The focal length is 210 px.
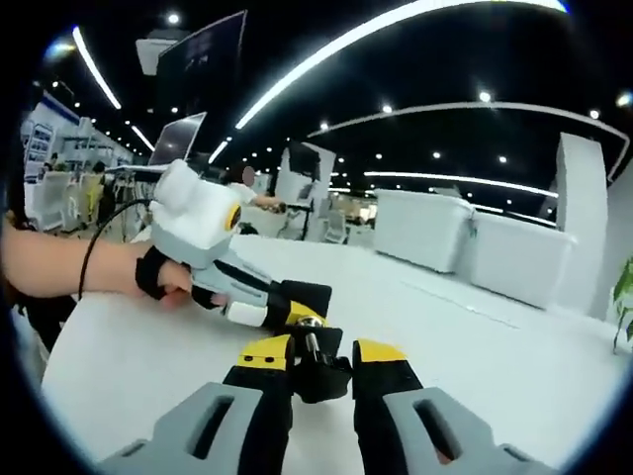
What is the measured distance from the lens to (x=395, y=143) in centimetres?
401.9

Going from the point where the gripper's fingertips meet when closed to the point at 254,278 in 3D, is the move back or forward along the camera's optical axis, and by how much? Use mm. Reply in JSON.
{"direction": "forward", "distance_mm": 65}

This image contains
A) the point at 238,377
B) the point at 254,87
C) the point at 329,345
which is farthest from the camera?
the point at 254,87

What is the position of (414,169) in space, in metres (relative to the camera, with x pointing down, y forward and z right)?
(-1.577, 4.335, 2.067)

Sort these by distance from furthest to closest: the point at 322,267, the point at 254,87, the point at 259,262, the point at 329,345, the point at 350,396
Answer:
the point at 254,87 > the point at 322,267 > the point at 259,262 > the point at 329,345 > the point at 350,396

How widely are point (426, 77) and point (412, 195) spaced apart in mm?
2467

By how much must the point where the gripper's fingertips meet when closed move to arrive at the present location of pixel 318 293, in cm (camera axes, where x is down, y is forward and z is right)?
(-0.1, 7.1, -1.8)

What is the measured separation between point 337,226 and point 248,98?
8.882ft

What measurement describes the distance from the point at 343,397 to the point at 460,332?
230 mm

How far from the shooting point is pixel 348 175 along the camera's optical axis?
193.03 inches

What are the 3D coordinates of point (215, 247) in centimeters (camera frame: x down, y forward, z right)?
(0.8, 15.0, -8.8)

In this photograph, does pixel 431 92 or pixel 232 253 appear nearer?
pixel 232 253

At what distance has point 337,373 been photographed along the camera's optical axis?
0.093 meters

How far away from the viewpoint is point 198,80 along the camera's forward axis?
6.728 feet

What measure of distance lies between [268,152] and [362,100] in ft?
8.809

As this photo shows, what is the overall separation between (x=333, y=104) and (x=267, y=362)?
3823 millimetres

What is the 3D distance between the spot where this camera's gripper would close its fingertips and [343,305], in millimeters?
172

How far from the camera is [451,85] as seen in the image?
1.832 metres

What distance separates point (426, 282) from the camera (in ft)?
1.731

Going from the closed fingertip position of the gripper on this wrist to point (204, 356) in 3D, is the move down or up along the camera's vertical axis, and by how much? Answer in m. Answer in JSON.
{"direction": "down", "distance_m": 0.033}

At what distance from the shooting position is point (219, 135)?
13.084ft

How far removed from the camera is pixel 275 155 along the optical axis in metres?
4.699

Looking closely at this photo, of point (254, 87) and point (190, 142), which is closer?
point (190, 142)

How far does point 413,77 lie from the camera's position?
6.554ft

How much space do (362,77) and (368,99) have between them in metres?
0.517

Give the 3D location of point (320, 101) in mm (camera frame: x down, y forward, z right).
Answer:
(-2350, 3041, -78)

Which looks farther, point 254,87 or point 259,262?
point 254,87
